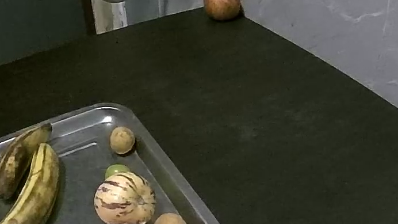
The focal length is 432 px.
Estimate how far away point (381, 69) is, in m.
0.51
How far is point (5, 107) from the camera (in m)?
0.57
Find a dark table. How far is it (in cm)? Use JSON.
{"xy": [325, 130], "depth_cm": 47.9}
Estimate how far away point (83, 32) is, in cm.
140.5
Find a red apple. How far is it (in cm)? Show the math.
Location: (221, 1)
Edges: (203, 3), (241, 3)
Size in the image = 241 - 203 = 38 px
Real size: about 6.4 cm
Depth = focal length * real size / size in the image = 432 * 6.4 / 38 = 72.8 cm
